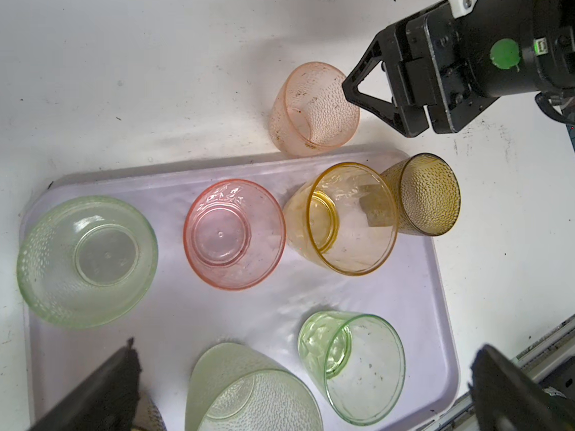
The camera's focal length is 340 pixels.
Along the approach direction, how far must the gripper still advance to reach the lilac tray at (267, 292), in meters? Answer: 0.179
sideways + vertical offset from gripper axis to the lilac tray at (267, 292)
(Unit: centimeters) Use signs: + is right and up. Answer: (-3.2, -15.6)
